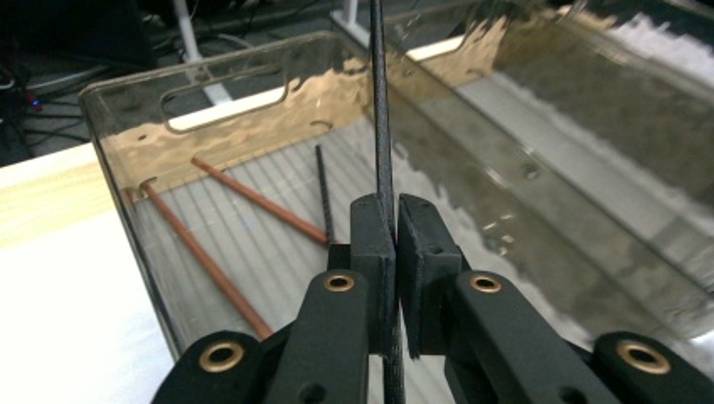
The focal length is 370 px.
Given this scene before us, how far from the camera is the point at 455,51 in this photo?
34.1cm

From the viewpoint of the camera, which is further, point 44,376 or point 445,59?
point 445,59

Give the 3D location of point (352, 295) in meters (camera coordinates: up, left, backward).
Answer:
(-0.017, 0.001, -0.068)

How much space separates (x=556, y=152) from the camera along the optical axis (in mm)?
311

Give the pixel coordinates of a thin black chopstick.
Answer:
(378, 127)

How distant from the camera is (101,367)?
17.9 centimetres

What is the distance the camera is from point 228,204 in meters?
0.24

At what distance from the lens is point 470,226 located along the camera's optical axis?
0.21 m

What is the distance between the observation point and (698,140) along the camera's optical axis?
26.4 cm

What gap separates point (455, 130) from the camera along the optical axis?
0.23 metres

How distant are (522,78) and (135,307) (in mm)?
368

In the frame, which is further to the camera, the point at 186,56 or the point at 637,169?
the point at 186,56

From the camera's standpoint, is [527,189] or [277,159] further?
[277,159]

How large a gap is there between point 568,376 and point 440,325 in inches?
1.30

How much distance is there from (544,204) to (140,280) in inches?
9.00

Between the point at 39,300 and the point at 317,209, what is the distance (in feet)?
0.53

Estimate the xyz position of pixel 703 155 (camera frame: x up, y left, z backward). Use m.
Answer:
(0.034, -0.254, -0.266)

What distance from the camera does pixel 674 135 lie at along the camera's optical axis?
0.27 meters
